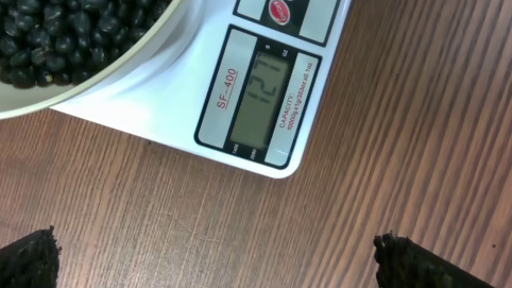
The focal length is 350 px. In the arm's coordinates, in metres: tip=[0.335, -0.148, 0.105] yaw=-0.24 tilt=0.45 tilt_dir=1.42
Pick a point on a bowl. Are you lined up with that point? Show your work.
Bowl: at (98, 81)
Spot straight below the gripper: (233, 183)
Gap right in the picture ≈ -0.041 m
Gap up in the picture ≈ 0.048 m
Picture right, in the arm's axes = (cos(yaw), sin(yaw)) = (cos(-0.24), sin(-0.24)) = (0.971, -0.238)
Picture up, in the arm's axes = (-sin(yaw), cos(yaw)) = (0.238, 0.971)
Move = gap right × picture right + gap up × picture up = -0.041 × (0.971, -0.238) + 0.048 × (0.238, 0.971) = (-0.028, 0.056) m
New position = tip + move = (0.335, -0.148) + (-0.028, 0.056) = (0.307, -0.092) m
Length of the move = √((-0.028)² + 0.056²) = 0.063 m
Lined up (within 0.02 m)? 0.063 ≥ 0.02, so no
